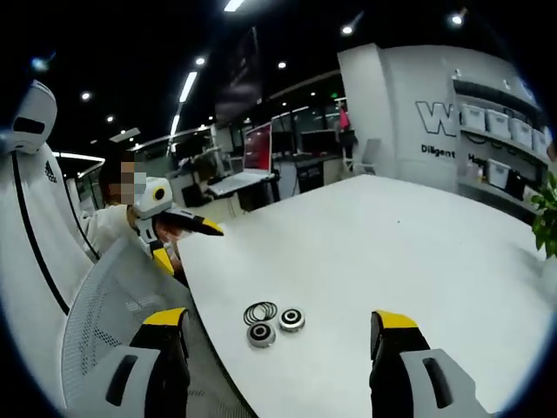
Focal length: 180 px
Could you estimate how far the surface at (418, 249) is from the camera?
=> about 371 millimeters
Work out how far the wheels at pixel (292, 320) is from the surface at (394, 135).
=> about 2446 millimeters
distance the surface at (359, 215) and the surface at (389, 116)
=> about 2006 millimeters
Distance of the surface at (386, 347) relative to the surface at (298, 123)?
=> about 3975 millimeters
